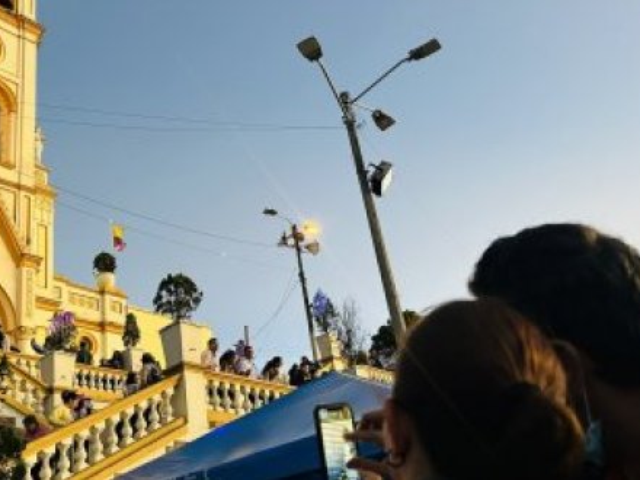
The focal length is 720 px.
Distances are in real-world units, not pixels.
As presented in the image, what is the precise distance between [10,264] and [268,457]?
20.7 metres

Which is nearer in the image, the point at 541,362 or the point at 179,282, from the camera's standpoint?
the point at 541,362

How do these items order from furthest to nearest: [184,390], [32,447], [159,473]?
[184,390], [32,447], [159,473]

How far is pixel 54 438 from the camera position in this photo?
30.6 ft

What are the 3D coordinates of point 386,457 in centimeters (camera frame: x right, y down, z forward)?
(11, 37, 122)

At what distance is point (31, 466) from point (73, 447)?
86cm

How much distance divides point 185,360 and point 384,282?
4111 millimetres

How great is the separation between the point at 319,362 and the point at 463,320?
51.0 feet

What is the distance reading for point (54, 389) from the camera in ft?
41.8

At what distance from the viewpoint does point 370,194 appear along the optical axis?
996 centimetres

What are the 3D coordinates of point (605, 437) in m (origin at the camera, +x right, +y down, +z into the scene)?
(0.52, 0.36, 1.35)

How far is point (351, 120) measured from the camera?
10556 millimetres

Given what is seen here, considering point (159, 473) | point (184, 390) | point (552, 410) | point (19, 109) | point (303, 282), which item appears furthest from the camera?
point (19, 109)

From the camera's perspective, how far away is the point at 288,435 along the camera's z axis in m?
5.36

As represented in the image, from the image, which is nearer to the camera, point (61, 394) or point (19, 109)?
point (61, 394)

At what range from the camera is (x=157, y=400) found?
11110 millimetres

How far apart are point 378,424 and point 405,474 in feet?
0.58

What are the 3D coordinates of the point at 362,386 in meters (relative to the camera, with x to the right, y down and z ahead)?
(0.33, 1.13, 5.58)

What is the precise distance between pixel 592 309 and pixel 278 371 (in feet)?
48.9

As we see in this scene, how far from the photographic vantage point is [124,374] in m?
17.7

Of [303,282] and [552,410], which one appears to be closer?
[552,410]

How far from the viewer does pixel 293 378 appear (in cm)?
1458

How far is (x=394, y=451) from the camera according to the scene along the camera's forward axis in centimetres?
115
